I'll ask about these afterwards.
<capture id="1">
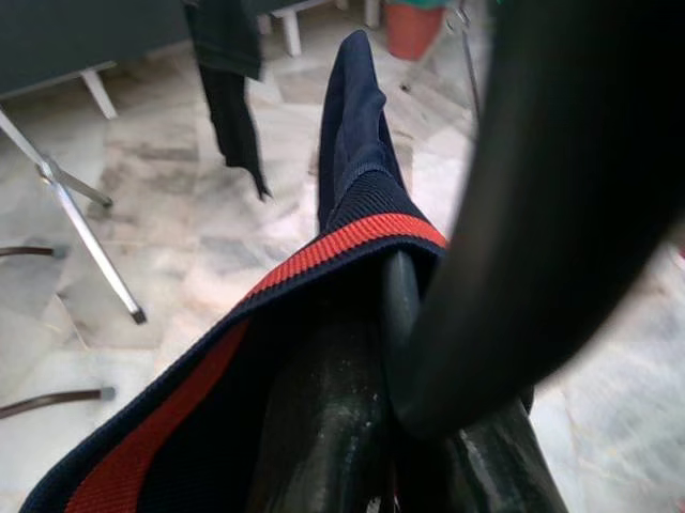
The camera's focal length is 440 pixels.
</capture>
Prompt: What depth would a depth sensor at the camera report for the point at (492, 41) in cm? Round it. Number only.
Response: 6

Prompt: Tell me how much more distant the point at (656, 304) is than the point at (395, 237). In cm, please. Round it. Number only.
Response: 85

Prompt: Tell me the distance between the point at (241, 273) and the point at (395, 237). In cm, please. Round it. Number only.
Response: 95

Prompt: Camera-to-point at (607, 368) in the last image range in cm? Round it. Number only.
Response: 86

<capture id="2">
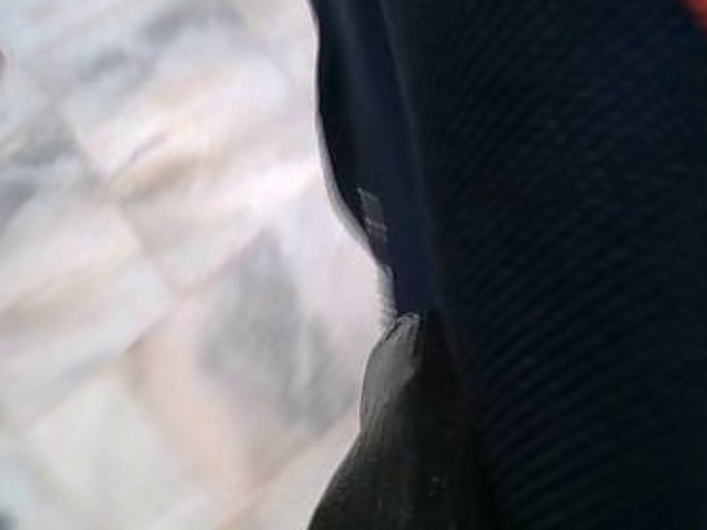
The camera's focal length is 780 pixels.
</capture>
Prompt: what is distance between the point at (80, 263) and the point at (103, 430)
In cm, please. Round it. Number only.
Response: 20

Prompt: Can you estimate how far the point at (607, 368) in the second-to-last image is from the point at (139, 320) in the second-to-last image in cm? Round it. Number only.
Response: 97

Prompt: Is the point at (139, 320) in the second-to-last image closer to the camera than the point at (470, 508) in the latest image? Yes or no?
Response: no

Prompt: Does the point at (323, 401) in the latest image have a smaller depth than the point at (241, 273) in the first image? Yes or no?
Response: yes

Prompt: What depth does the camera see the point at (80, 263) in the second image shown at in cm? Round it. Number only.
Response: 97

